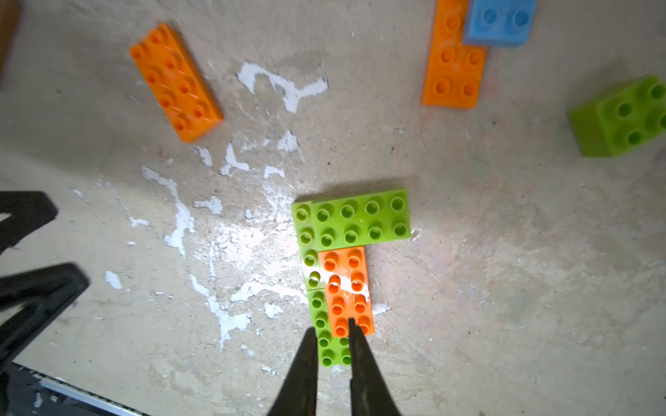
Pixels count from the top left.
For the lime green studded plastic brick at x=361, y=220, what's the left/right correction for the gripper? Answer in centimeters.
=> 1.9 centimeters to the right
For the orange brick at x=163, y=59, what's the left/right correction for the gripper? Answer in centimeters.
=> 11.2 centimeters to the left
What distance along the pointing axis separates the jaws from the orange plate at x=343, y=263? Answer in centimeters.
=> about 6.7 centimeters
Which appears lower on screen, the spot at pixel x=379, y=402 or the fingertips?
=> the spot at pixel x=379, y=402
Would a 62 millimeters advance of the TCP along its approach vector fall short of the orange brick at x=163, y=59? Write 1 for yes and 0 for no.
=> 1
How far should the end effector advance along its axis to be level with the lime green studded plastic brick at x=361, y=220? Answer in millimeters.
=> about 72 millimeters
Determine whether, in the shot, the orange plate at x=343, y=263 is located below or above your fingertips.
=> above
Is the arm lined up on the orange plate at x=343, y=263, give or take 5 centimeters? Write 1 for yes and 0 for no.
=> 1
